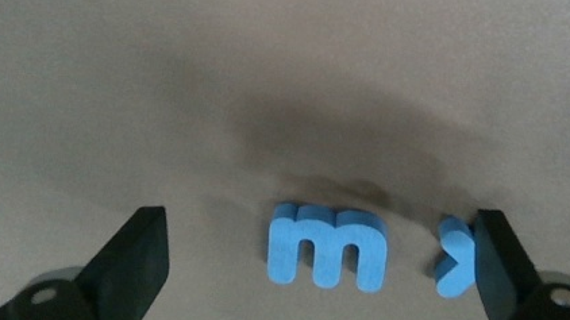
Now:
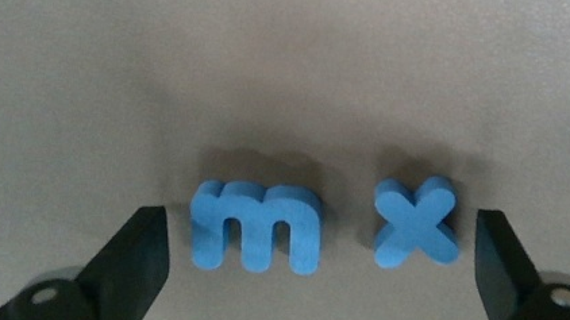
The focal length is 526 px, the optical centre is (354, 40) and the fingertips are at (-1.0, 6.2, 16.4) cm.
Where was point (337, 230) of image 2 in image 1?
[401, 254]
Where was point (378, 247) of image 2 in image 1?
[441, 278]
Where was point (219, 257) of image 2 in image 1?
[292, 273]
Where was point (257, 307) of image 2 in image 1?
[322, 317]
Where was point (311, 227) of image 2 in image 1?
[378, 251]
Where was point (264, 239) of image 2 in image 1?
[334, 259]
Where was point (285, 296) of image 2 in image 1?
[349, 309]
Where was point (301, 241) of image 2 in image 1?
[368, 262]
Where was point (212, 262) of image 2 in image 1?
[286, 277]
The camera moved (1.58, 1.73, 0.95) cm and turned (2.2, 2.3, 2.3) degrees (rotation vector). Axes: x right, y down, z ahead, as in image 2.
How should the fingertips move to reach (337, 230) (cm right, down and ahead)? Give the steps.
In image 1: (401, 254)
Lens distortion: small
Corrected for the turn = (401, 254) rotated by (-2.2, -2.3, -2.3) degrees = (389, 276)
Shift in x = 389 - 337 = 52 px
Pixels from centre = 389 - 354 = 35 px
Depth = (focal length * move right - pixels from centre * move ahead) / shift = (526 * 1.58 - 35 * 0.95) / 52 = (831.08 - 33.25) / 52 = 797.83 / 52 = 15.3 cm
Right of the camera = (x - centre x) * depth / focal length = (337 - 354) * 15.3 / 526 = -0.5 cm
Down from the camera = (y - centre y) * depth / focal length = (230 - 40) * 15.3 / 526 = 5.5 cm
From the fingertips = (right, down, depth) - fingertips = (-0.5, 5.5, 15.3) - (-1.0, 6.2, 16.4) = (0.5, -0.7, -1.1) cm
Between the fingers? yes
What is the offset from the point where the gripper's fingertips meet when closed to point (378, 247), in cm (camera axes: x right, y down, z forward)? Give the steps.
In image 1: (441, 278)
Lens distortion: small
Corrected for the turn = (441, 278) rotated by (-2.2, -2.3, -2.3) degrees = (431, 298)
Shift in x = 431 - 378 = 53 px
Pixels from centre = 431 - 354 = 77 px
Depth = (focal length * move right - pixels from centre * move ahead) / shift = (526 * 1.58 - 77 * 0.95) / 53 = (831.08 - 73.15) / 53 = 757.93 / 53 = 14.3 cm
Right of the camera = (x - centre x) * depth / focal length = (378 - 354) * 14.3 / 526 = 0.7 cm
Down from the camera = (y - centre y) * depth / focal length = (247 - 40) * 14.3 / 526 = 5.6 cm
From the fingertips = (right, down, depth) - fingertips = (0.7, 5.6, 14.3) - (-1.0, 6.2, 16.4) = (1.7, -0.6, -2.1) cm
Between the fingers? yes
